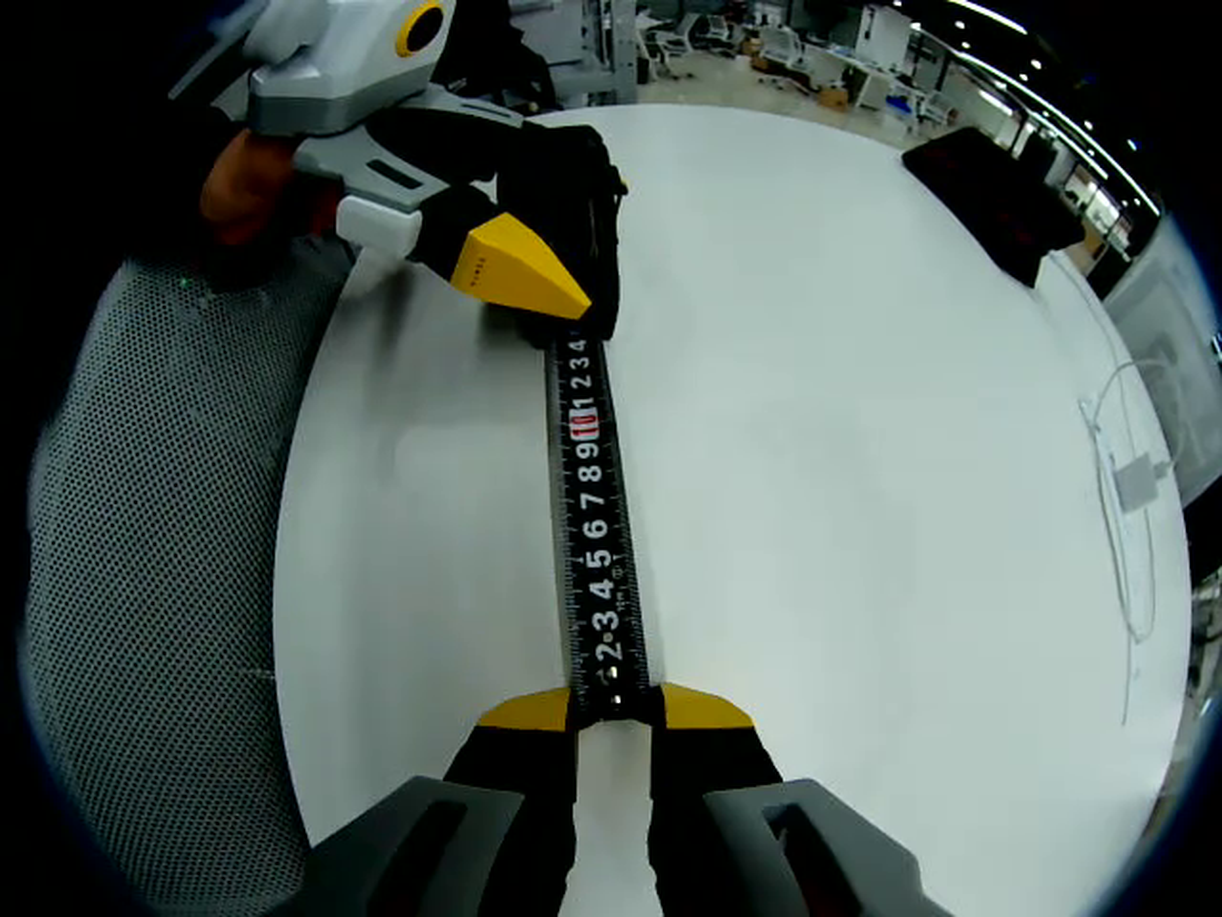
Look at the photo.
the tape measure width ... 0.023 metres.
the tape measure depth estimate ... 0.117 metres.
